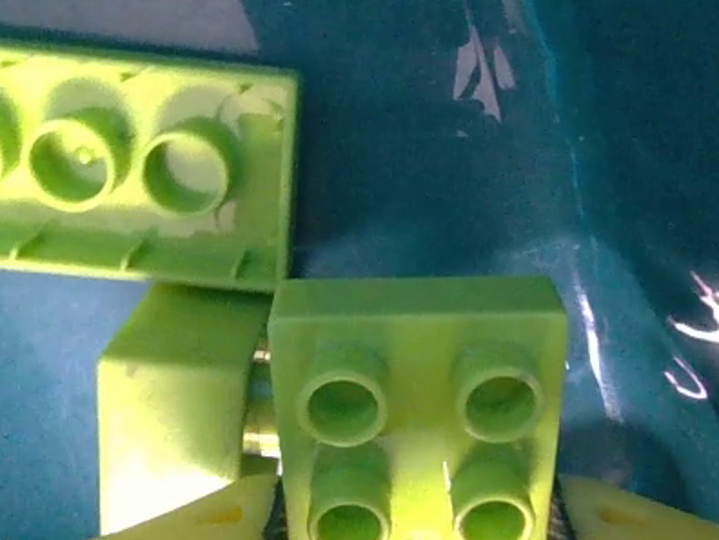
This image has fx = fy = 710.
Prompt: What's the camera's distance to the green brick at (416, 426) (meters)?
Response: Approx. 0.079 meters

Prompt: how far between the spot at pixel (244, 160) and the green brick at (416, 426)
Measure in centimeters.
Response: Approx. 4.7 centimeters

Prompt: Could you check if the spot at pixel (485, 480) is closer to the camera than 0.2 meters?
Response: Yes

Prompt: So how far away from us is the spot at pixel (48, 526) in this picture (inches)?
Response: Approx. 5.6 inches

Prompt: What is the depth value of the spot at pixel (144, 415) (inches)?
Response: Approx. 3.8 inches

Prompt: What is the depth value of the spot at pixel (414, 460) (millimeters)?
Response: Approx. 80 millimeters

